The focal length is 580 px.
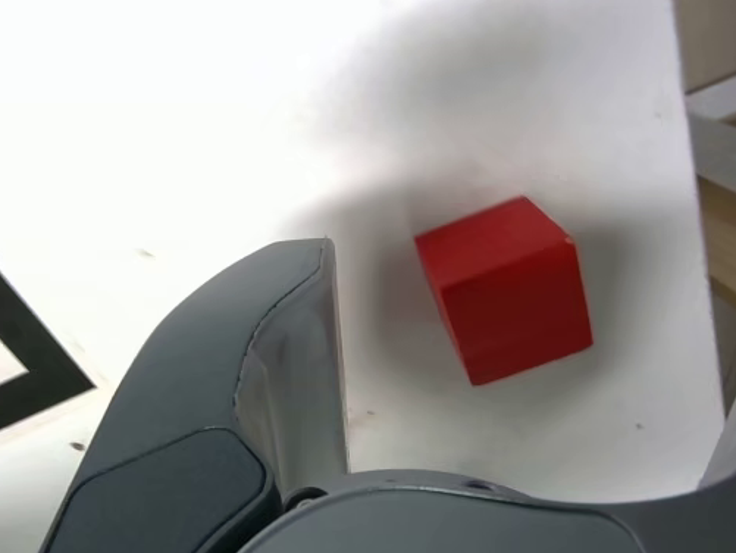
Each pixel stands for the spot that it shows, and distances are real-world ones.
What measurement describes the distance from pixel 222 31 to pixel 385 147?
6.0 cm

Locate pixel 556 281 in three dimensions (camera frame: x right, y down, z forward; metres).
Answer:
(0.054, 0.002, 0.169)

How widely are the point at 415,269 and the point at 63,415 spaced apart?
149 millimetres

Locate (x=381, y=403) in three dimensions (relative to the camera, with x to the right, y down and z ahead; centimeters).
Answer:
(0.5, 5.2, 23.3)

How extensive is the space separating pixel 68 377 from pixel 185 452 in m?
0.166

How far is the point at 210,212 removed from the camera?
18.8 cm

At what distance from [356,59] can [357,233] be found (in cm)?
5.6

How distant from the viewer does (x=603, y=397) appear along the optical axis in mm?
246

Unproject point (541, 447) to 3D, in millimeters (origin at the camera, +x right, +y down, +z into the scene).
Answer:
(76, 76, 255)

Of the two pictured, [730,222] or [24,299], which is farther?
[730,222]

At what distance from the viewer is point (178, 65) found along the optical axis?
0.548 feet

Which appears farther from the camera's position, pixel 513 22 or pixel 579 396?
pixel 579 396

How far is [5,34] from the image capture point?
0.157 meters

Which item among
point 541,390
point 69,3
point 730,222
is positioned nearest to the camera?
point 69,3

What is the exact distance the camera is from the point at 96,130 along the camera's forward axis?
172 mm

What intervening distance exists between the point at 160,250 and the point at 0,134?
59mm

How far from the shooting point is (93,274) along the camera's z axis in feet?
0.630

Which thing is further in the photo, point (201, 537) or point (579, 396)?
point (579, 396)

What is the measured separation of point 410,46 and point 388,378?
0.399 feet

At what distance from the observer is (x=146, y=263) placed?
193 mm

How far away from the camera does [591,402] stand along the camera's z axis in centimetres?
24.6

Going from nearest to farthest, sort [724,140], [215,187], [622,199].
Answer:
[215,187], [622,199], [724,140]

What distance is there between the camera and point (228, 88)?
172mm
